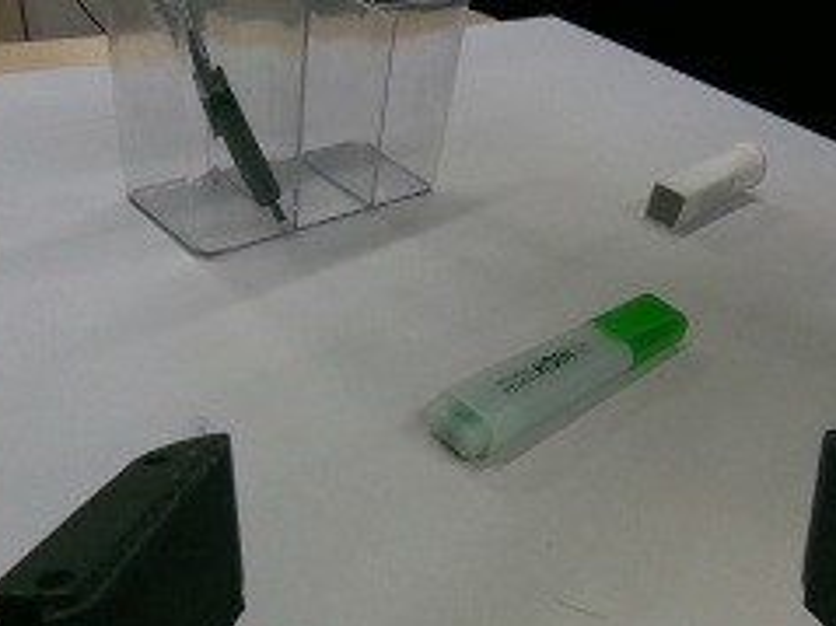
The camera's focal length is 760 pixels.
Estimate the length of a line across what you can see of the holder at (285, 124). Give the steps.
True span: about 13.0 cm
Edges: (120, 127), (442, 127)
Span in the image = 442 - 120 = 322 px
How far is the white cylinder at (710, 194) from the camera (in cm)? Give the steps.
True span: about 3.0 cm
Edges: (694, 162), (719, 212)
Span in the image = sqrt((719 - 694)^2 + (212 - 162)^2) = 56 px
Distance = focal length * true span / span in the image = 760 * 3.0 / 56 = 40.7 cm
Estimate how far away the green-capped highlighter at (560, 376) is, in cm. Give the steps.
True span: about 2.3 cm
Edges: (540, 343), (574, 400)
Span in the image = sqrt((574 - 540)^2 + (400 - 343)^2) = 66 px
Distance = focal length * true span / span in the image = 760 * 2.3 / 66 = 26.5 cm
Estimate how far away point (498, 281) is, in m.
0.31
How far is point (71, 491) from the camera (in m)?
0.20
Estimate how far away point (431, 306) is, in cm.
28.9
